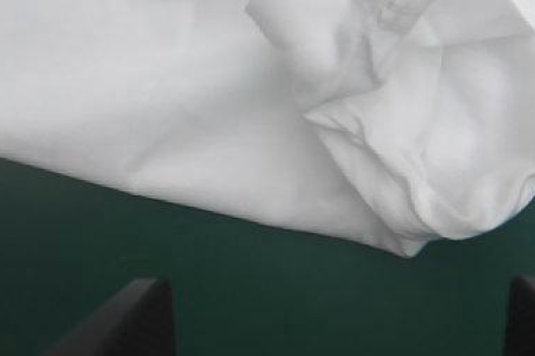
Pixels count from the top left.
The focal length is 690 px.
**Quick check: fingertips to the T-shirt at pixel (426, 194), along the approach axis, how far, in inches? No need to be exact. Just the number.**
4

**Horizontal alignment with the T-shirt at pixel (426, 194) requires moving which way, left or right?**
right

